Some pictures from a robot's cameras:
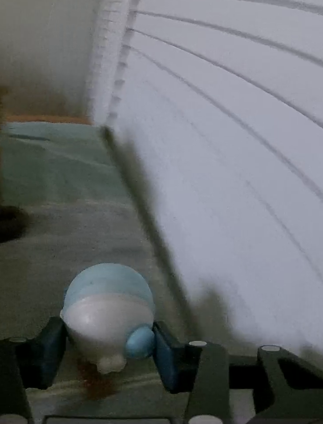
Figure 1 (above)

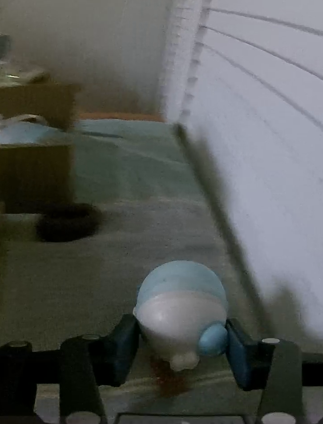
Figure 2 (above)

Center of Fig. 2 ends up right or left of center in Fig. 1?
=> left
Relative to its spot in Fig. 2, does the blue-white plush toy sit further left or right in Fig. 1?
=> left
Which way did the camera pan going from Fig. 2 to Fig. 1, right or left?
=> right
